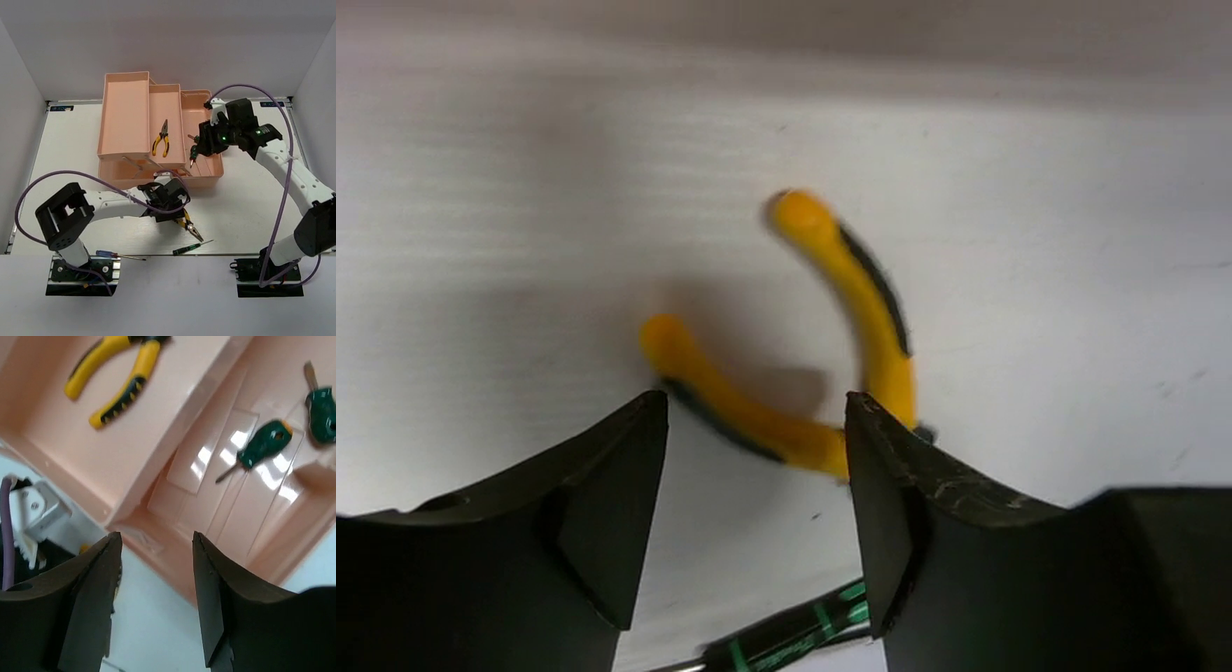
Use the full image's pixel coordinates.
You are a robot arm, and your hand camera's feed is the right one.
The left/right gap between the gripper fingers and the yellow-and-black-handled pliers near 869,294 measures 30mm to the right.
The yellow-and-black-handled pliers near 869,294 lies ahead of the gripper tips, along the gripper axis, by 17mm.
